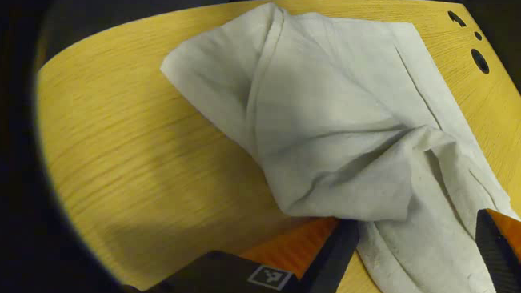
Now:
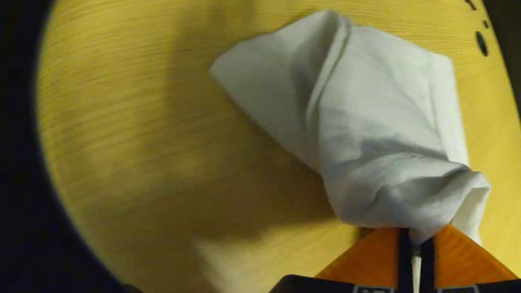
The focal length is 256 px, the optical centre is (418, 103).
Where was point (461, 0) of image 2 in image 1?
[447, 19]
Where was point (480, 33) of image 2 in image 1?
[476, 50]
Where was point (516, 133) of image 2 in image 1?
out of view
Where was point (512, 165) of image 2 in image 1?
out of view
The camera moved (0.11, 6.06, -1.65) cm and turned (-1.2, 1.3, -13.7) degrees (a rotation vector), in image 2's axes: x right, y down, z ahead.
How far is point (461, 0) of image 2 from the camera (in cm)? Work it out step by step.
Same point in image 1: (447, 19)
Lens distortion: too large to triangulate
Estimated depth ≈ 42.2 cm
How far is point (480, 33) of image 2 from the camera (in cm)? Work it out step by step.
Same point in image 1: (476, 50)
Lens distortion: too large to triangulate
Estimated depth ≈ 46.6 cm
